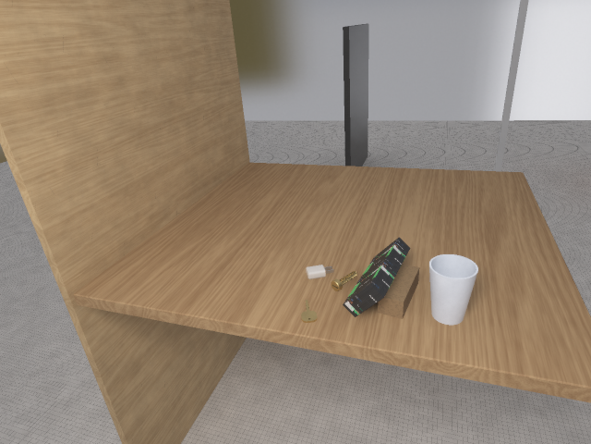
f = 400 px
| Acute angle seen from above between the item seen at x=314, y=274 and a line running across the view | 10° |
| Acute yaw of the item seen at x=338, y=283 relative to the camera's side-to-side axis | 42° |
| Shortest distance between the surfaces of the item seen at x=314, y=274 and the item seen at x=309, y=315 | 6.8cm |
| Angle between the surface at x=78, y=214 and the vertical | 0° |
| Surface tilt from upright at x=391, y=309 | 0° |
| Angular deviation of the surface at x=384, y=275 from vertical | 49° |
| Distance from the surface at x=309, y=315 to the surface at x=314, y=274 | 11.8cm |
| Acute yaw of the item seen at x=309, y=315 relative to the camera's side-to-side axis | 86° |
